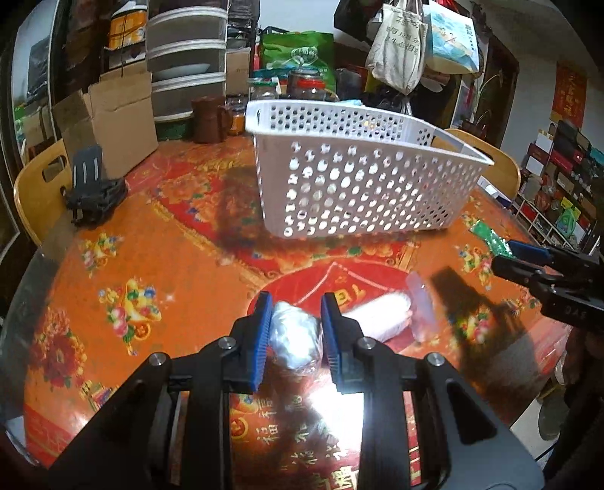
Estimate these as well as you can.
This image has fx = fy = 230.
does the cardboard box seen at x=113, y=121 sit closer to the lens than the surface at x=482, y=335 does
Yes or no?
No.
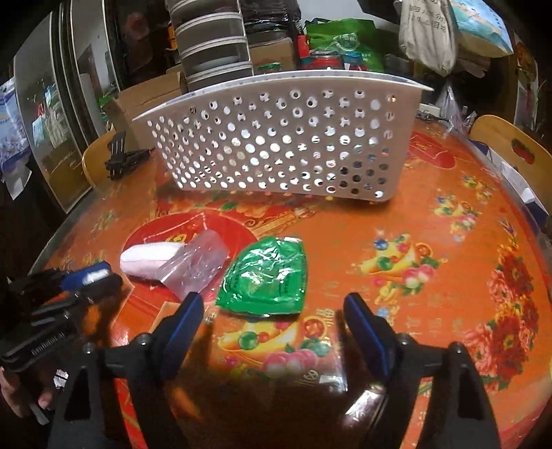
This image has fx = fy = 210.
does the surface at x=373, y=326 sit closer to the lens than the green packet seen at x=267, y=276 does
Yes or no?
Yes.
